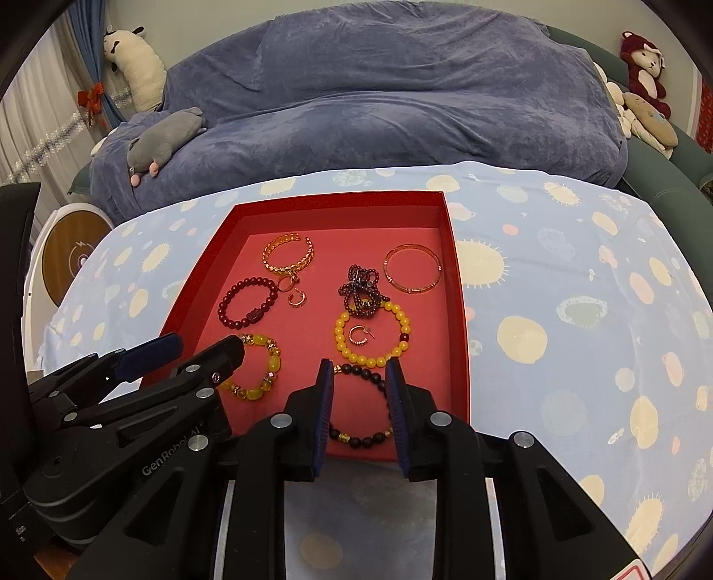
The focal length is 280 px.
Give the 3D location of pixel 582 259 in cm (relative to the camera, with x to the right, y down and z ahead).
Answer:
(25.8, -4.7, 23.8)

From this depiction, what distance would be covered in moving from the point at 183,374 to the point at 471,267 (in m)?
0.250

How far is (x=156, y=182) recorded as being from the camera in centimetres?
80.2

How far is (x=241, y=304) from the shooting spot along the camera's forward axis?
26.5cm

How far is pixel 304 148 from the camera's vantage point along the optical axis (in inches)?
28.79

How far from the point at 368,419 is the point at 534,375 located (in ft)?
0.440

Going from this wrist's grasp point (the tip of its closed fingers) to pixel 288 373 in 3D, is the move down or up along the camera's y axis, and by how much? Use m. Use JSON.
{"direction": "down", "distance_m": 0.022}

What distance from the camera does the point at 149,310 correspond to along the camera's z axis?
0.284 m

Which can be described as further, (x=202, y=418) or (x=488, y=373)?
(x=488, y=373)

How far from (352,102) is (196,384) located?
992mm

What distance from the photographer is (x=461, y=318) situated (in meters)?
0.170

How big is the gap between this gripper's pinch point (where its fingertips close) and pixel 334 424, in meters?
0.077

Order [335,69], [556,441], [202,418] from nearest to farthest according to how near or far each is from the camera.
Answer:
[202,418], [556,441], [335,69]

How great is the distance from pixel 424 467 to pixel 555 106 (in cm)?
123.3

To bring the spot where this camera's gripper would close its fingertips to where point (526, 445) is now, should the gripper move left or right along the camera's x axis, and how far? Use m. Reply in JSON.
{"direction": "right", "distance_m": 0.048}

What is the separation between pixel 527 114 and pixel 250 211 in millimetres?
932

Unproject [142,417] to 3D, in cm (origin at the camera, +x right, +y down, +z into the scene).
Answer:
(-7.2, 3.9, 6.5)

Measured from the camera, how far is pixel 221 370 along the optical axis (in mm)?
119

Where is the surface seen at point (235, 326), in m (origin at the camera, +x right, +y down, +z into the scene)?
(-0.116, 0.024, 0.244)

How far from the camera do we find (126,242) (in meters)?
0.421

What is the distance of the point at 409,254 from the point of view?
272 millimetres

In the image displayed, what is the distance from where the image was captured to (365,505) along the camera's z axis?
14.7 centimetres

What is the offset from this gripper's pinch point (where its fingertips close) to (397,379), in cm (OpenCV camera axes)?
(1.4, -0.6, -2.5)

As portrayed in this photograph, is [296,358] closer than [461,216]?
Yes

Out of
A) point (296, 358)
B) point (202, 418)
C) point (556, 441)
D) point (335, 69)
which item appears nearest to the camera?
point (202, 418)

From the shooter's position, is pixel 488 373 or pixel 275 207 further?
pixel 275 207

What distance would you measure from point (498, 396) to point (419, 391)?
4.76 inches
